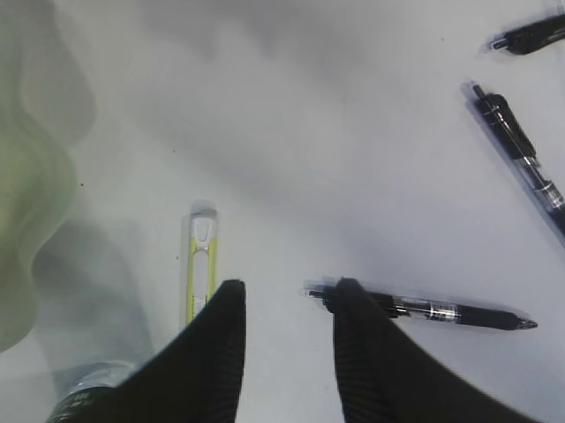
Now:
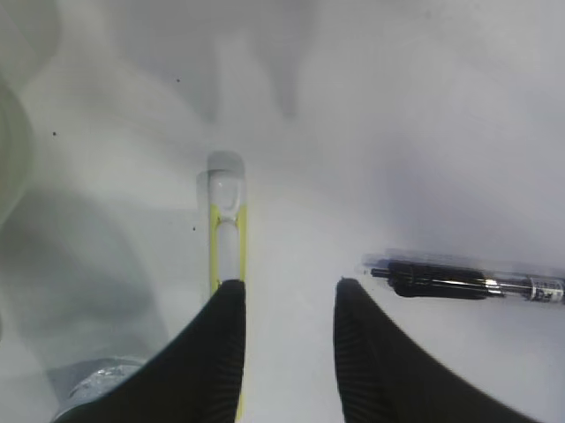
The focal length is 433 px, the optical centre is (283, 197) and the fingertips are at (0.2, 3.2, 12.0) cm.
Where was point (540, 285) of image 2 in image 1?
[437, 307]
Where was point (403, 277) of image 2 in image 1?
[334, 297]
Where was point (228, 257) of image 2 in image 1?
[201, 278]
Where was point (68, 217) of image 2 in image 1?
[85, 243]
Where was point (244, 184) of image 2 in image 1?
[216, 223]
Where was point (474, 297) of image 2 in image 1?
[388, 315]
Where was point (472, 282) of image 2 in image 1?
[387, 304]
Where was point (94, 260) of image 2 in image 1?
[101, 278]
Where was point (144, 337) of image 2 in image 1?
[133, 345]
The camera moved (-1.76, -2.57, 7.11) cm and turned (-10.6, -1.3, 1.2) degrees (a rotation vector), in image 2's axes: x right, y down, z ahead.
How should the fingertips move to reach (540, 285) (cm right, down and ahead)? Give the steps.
Same point in image 1: (437, 307)
Lens distortion: small
Corrected for the turn = (437, 307) rotated by (10.6, 1.3, -1.2) degrees = (445, 222)
Shift in x = 445 - 540 = -95 px
Pixels from centre = 445 - 283 = 162 px
Depth = (focal length * move right - pixels from centre * move ahead) / shift = (433 * (-1.76) - 162 * 7.11) / (-95) = (-762.08 - 1151.82) / (-95) = -1913.9 / (-95) = 20.1 cm
Right of the camera = (x - centre x) * depth / focal length = (540 - 283) * 20.1 / 433 = 11.9 cm
Down from the camera = (y - centre y) * depth / focal length = (285 - 197) * 20.1 / 433 = 4.1 cm
From the fingertips = (right, down, depth) - fingertips = (11.9, 4.1, 20.1) - (0.2, 3.2, 12.0) = (11.7, 0.9, 8.1) cm
Would closing now pinch that exact spot? no
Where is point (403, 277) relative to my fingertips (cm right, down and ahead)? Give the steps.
Same point in image 1: (334, 297)
Lens distortion: small
Corrected for the turn = (334, 297) rotated by (10.6, 1.3, -1.2) degrees = (344, 214)
Shift in y = 214 - 277 = -63 px
Pixels from centre = 214 - 197 = 17 px
Depth = (focal length * move down - pixels from centre * move ahead) / shift = (433 * (-2.57) - 17 * 7.11) / (-63) = (-1112.81 - 120.87) / (-63) = -1233.68 / (-63) = 19.6 cm
Right of the camera = (x - centre x) * depth / focal length = (403 - 283) * 19.6 / 433 = 5.4 cm
Down from the camera = (y - centre y) * depth / focal length = (277 - 197) * 19.6 / 433 = 3.6 cm
From the fingertips = (right, down, depth) - fingertips = (5.4, 3.6, 19.6) - (0.2, 3.2, 12.0) = (5.2, 0.4, 7.6) cm
Would closing now pinch that exact spot? no
